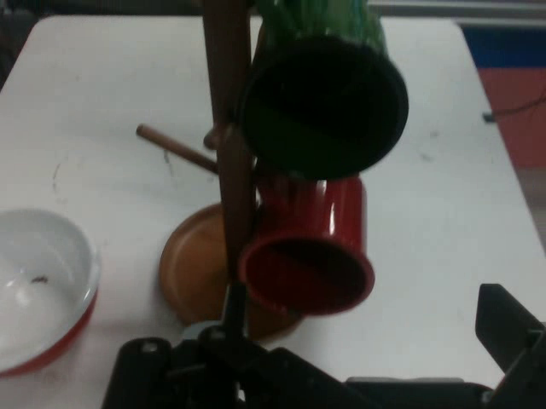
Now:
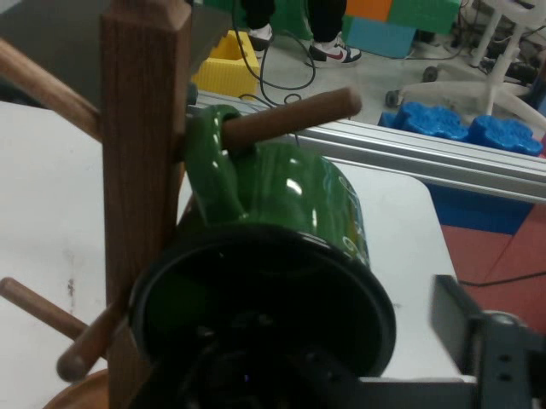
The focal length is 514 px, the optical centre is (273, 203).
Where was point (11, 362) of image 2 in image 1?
[138, 213]
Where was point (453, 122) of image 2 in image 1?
out of view
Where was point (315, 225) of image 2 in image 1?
[344, 35]
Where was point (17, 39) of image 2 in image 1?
out of view
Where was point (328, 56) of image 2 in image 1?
out of view
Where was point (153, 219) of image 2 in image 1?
[237, 55]
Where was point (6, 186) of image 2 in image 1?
[93, 87]
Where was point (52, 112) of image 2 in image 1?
[110, 20]
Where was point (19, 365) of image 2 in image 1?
[144, 214]
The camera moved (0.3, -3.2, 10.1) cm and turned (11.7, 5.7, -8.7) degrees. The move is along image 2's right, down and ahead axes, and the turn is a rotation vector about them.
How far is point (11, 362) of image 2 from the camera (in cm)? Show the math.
Same point in image 1: (138, 213)
Lens distortion: small
Without the rotation = (138, 213) rotated by (-11.7, -5.7, 8.7) degrees = (70, 296)
Disparity in y = 296 − 362 = -66 px
Pixels from centre = 296 − 203 = 93 px
Depth = (focal length × move down − pixels from centre × move ahead) / disparity = (514 × (-3.2) − 93 × 10.1) / (-66) = (-1644.8 − 939.3) / (-66) = -2584.1 / (-66) = 39.2 cm
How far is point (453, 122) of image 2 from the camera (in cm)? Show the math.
Same point in image 1: out of view, so can't triangulate
Estimated depth ≈ 99.0 cm
